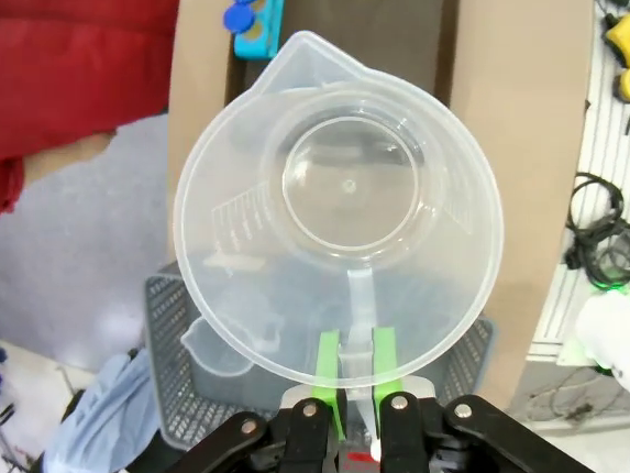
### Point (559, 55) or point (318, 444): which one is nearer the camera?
Point (318, 444) is closer to the camera.

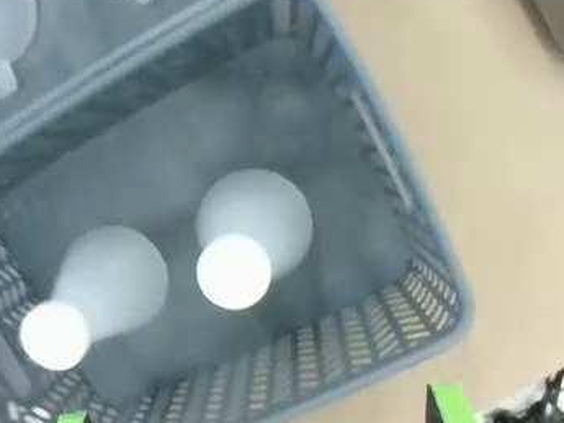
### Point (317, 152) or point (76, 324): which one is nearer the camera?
Point (76, 324) is closer to the camera.

